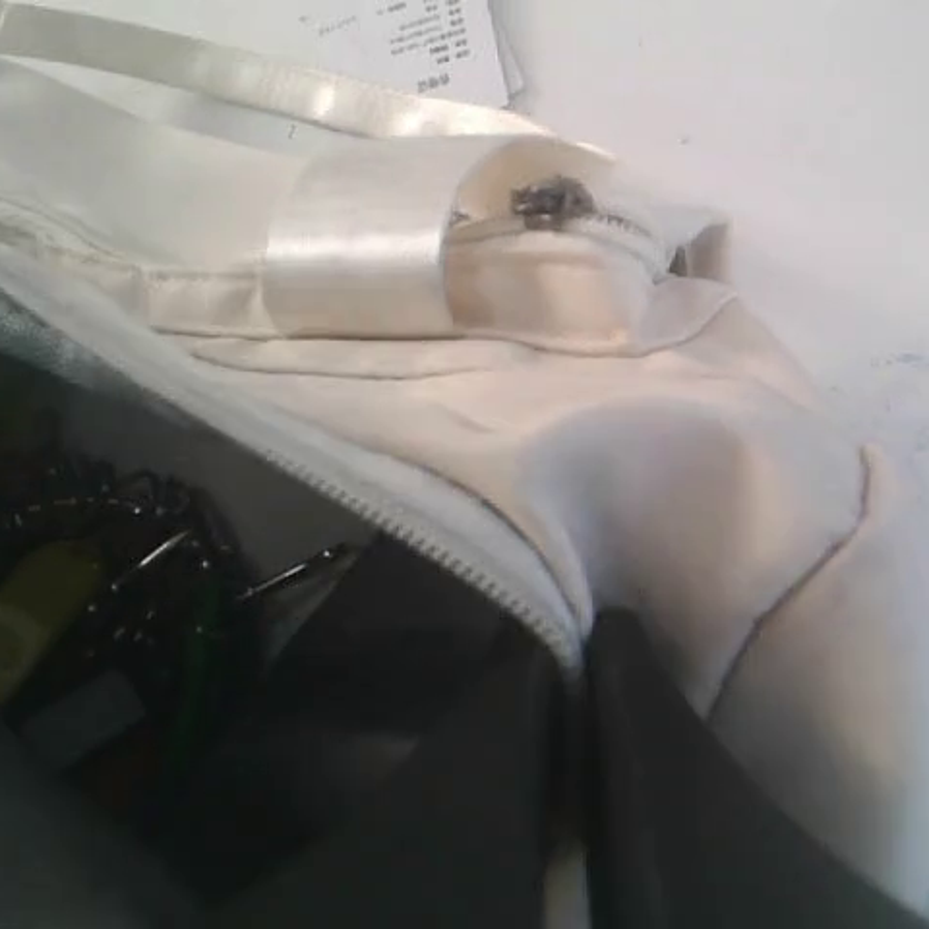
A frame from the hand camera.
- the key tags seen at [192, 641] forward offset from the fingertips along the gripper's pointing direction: 10.1 cm
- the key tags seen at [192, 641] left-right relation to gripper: left
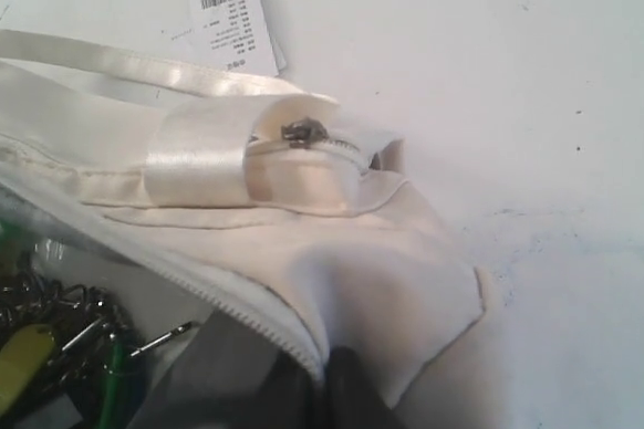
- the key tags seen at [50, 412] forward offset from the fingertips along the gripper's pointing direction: 9.7 cm
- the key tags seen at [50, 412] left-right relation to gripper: left
